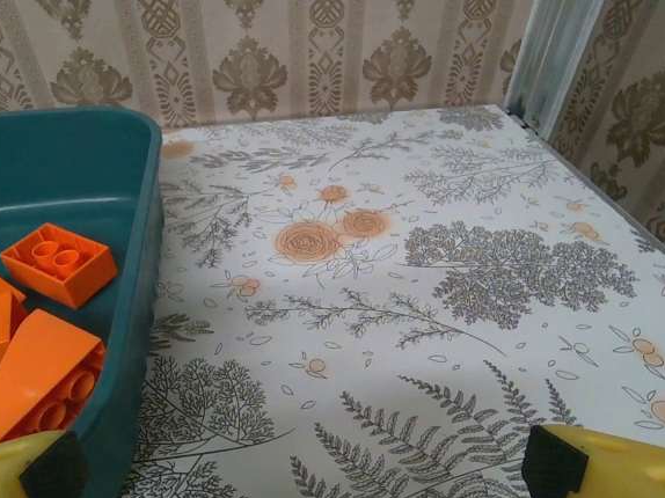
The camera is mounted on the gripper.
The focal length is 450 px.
Looking down the gripper's axis, how far ahead of the tips is the teal tray @ (x=124, y=290) (inches)? Reply in plain English.
About 3.0 in, forward only.

need to line the fingers up with the teal tray @ (x=124, y=290), which way, left or right? Reply in plain English.
I'm going with left.

